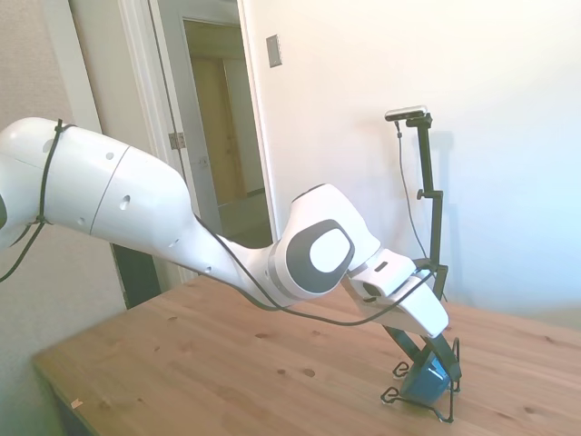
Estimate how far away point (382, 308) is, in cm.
54.2
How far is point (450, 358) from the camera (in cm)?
50.6
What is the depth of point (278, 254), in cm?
46.4
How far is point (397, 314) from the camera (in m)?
0.509
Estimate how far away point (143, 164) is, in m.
0.376
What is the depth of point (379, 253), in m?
0.517
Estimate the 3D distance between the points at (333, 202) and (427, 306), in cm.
18.7
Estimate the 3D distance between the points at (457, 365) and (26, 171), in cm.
57.9
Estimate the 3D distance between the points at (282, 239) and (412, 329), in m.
0.221
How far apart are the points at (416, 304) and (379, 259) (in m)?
0.083
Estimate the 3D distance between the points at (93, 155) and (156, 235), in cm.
10.2
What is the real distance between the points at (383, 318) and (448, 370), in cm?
11.3
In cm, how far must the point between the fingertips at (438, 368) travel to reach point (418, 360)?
4.1
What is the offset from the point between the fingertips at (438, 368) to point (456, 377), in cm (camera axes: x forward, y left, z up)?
-4.7, -0.5, 0.7
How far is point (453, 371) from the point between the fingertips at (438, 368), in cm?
5.2
